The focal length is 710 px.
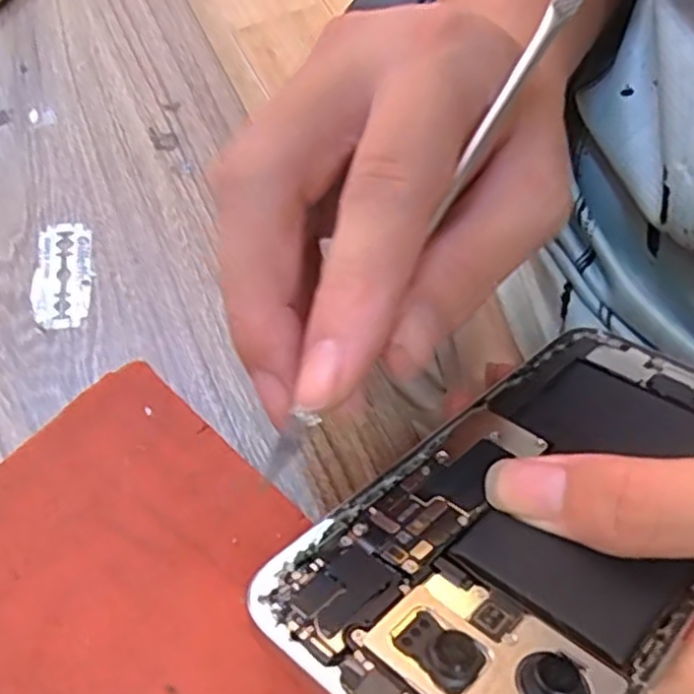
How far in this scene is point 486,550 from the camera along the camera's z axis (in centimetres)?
17.1

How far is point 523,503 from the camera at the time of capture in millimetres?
176

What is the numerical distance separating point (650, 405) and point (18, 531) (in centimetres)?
18.2

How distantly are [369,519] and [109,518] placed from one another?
0.065m

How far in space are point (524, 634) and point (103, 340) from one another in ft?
0.541

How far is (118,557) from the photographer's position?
0.171 metres

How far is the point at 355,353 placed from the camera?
0.495 ft

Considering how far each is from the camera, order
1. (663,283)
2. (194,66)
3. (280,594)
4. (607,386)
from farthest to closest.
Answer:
(663,283), (194,66), (607,386), (280,594)

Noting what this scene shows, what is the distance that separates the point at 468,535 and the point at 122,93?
0.224 m

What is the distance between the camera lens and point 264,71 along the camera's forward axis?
1.317 metres

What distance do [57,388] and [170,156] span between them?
10.2 centimetres

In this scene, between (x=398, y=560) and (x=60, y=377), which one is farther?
(x=60, y=377)

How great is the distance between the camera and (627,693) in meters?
0.141

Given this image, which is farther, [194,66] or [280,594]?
[194,66]

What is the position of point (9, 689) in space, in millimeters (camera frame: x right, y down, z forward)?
(-78, 80, 158)

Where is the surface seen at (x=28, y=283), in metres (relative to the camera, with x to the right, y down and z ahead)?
(-0.113, -0.022, 0.250)

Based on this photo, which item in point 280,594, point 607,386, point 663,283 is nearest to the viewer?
point 280,594

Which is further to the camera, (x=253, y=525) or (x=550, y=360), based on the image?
(x=550, y=360)

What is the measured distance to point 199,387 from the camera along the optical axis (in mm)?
236

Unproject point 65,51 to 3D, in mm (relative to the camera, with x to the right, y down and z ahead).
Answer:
(-116, -121, 298)

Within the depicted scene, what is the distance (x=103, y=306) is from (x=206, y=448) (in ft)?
0.293

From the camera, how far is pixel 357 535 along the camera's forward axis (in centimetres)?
17.4

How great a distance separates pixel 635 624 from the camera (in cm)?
15.5
